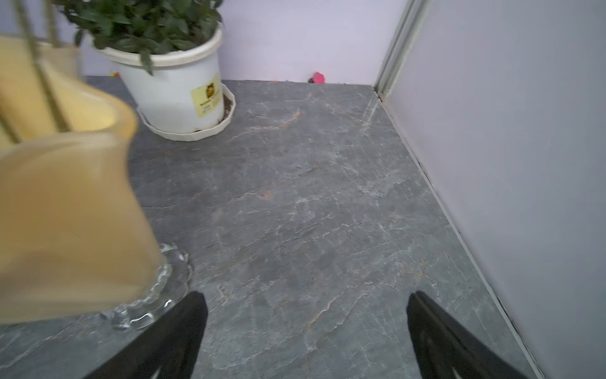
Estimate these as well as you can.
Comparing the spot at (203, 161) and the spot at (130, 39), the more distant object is the spot at (203, 161).
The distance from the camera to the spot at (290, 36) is 46 centimetres.
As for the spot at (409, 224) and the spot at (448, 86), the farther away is the spot at (448, 86).
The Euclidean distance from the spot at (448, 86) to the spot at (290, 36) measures 35 centimetres.
